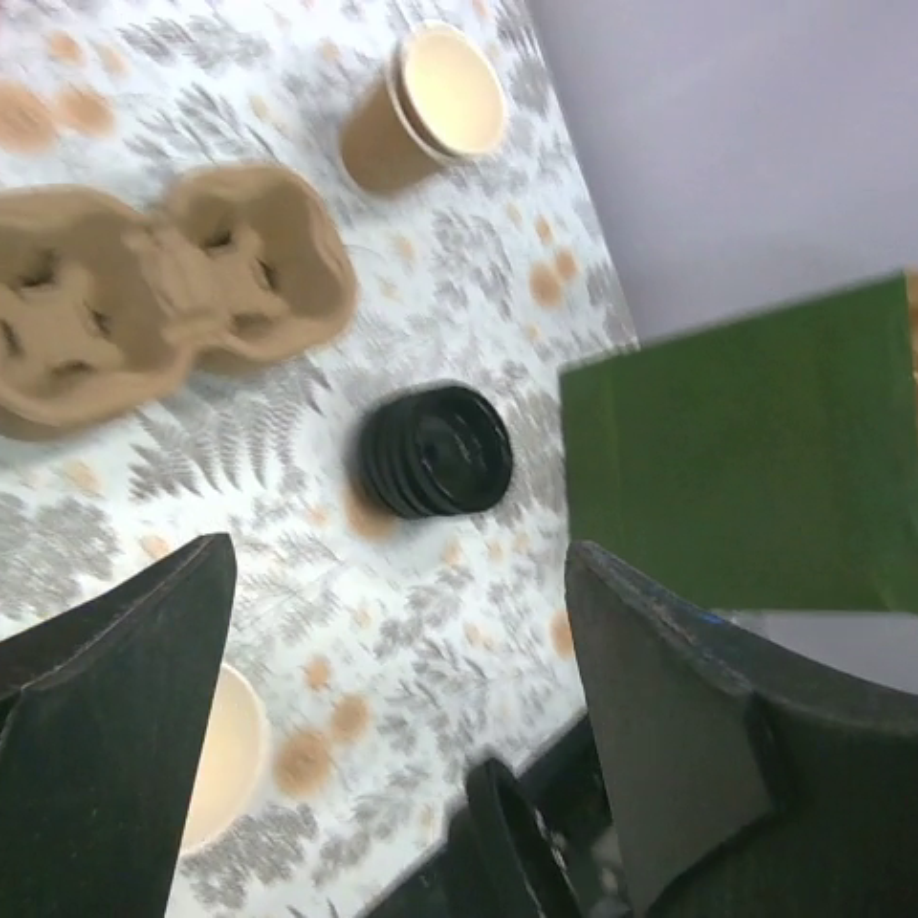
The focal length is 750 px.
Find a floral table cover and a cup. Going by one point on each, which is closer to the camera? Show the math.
Floral table cover: pixel (404, 651), depth ≈ 52.4 cm
Cup: pixel (433, 113), depth ≈ 46.8 cm
Depths: 46.8 < 52.4
Closer to the camera: cup
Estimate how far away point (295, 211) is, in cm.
43.0
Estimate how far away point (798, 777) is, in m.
0.062
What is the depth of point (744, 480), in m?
0.514
